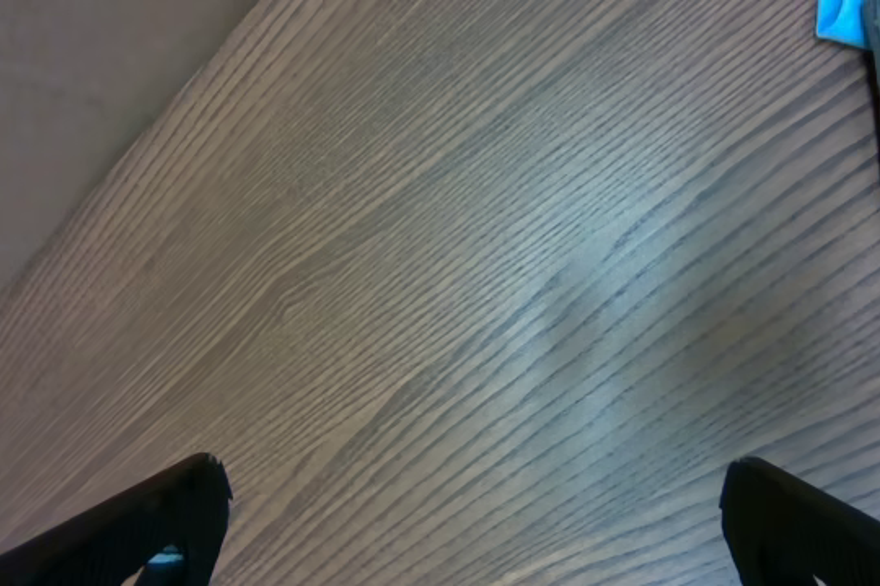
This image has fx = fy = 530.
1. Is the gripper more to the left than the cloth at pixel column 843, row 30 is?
yes
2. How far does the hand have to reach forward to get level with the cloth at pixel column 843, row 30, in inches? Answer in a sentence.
Projected onto the approach axis, the distance from the fingertips to the cloth at pixel column 843, row 30 comes to 7.2 in.
